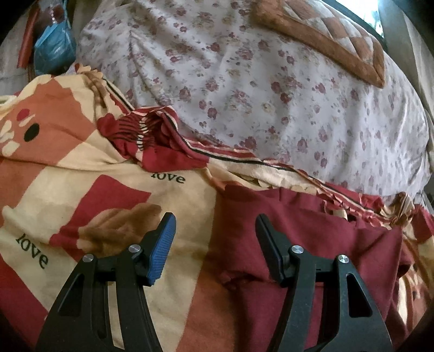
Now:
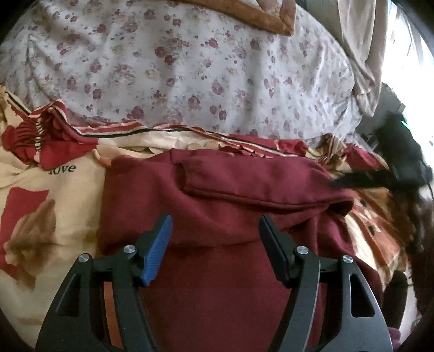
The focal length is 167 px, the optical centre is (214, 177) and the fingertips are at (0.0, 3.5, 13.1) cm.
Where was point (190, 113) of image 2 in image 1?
[296, 155]
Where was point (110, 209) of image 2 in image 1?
[229, 236]
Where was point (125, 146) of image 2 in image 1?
[234, 171]
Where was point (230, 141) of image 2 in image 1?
[326, 189]
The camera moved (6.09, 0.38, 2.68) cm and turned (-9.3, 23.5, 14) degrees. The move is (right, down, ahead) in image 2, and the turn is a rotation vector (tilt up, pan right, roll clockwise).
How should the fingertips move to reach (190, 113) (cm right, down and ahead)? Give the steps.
In image 1: (296, 155)
Lens distortion: too large to triangulate
Depth ≈ 30.6 cm
Right of the camera ≈ -4.8 cm
Down from the camera ≈ -12.4 cm
From the fingertips = (right, down, depth) - fingertips = (-4.8, -12.4, 30.6) - (0.0, 3.5, 13.1) = (-4.8, -15.9, 17.5) cm
Between the fingers? no
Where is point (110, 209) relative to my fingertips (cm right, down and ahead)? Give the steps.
In image 1: (229, 236)
Lens distortion: too large to triangulate
Depth ≈ 13.6 cm
Right of the camera ≈ -10.0 cm
Down from the camera ≈ 3.1 cm
From the fingertips = (right, down, depth) - fingertips = (-10.0, 3.1, 13.6) - (0.0, 3.5, 13.1) = (-10.0, -0.4, 0.5) cm
Between the fingers? no
